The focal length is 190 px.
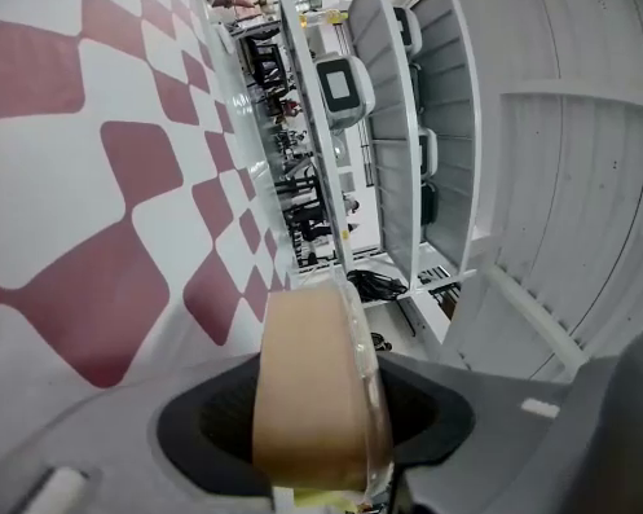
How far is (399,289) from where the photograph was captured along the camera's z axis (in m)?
1.386

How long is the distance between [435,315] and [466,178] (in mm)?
4506

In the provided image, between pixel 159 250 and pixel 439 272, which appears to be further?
pixel 439 272

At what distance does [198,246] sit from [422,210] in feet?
4.526

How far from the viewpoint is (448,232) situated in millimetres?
1471

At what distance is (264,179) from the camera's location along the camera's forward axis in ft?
4.032

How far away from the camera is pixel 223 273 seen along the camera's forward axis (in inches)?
9.03

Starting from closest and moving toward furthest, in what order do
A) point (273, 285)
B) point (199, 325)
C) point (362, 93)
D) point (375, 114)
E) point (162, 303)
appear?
point (162, 303) < point (199, 325) < point (273, 285) < point (362, 93) < point (375, 114)

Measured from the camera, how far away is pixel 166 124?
156 millimetres

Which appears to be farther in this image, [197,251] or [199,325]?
[197,251]

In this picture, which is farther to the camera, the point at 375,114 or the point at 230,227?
the point at 375,114

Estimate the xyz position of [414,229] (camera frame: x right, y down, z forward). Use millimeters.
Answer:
(575, -169, 1139)

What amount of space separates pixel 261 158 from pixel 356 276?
41.52 inches

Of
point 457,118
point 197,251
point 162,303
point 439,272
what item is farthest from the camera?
point 439,272

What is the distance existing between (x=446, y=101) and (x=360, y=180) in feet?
20.476

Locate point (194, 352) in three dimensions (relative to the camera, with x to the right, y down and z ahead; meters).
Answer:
(-0.110, 0.084, 0.141)

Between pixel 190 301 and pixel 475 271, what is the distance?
1937 millimetres

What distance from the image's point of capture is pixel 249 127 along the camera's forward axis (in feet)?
3.358

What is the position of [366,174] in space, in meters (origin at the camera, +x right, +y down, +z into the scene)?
(1.703, -3.109, 6.931)

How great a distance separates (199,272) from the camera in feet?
0.602

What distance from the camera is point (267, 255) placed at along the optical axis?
0.432 m

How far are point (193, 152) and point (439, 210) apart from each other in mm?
1784

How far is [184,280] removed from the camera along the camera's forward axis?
0.156 metres
